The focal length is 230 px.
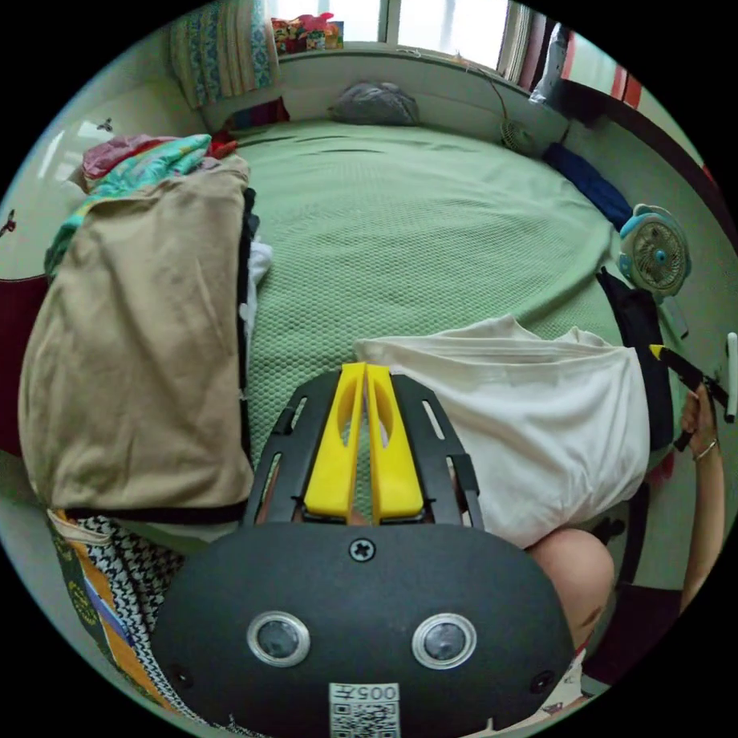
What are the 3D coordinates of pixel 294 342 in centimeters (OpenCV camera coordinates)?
(-9.5, -3.4, 27.9)

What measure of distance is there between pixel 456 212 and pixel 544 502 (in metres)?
0.563

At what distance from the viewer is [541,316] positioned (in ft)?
1.062

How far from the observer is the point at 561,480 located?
0.762ft

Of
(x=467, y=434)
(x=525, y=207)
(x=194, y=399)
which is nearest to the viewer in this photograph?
(x=194, y=399)

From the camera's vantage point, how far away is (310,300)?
0.297 metres

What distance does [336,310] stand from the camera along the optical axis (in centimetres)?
29.6

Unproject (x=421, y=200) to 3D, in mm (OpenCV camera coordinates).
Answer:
(116, -375, 415)

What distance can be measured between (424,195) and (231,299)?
0.487 meters

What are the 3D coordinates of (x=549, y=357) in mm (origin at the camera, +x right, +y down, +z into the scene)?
(294, -22, 296)

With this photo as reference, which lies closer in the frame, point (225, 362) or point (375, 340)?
point (225, 362)

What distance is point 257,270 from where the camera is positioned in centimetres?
27.8

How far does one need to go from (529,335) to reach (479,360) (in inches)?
4.16

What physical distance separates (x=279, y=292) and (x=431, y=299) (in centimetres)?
22.2

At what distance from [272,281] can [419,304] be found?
0.730 ft

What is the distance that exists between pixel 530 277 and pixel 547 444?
319mm

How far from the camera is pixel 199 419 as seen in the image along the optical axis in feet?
0.568

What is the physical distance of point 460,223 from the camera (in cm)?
39.1

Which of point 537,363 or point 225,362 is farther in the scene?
point 537,363

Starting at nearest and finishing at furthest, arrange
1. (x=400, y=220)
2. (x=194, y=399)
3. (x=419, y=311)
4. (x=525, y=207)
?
(x=194, y=399) < (x=419, y=311) < (x=400, y=220) < (x=525, y=207)

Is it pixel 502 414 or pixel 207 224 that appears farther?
pixel 502 414

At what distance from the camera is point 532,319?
1.044ft

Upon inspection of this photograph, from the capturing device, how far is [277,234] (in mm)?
347
